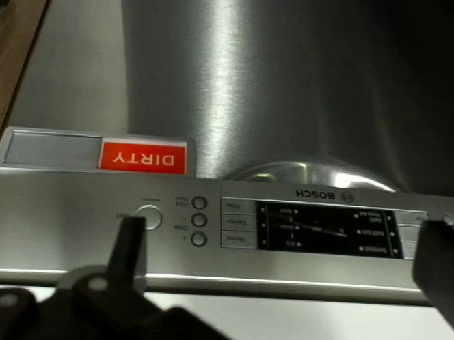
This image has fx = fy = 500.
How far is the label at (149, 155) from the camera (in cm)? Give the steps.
Actual size ≈ 7.7 cm
Edges: (100, 153), (186, 158)
Apparent size = √((186 − 100)² + (158 − 153)²) = 86 px
Distance = focal length × actual size ÷ apparent size = 500 × 7.7 ÷ 86 = 44.8 cm
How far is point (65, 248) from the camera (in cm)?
38.7
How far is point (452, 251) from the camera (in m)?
0.140
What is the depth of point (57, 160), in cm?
44.2
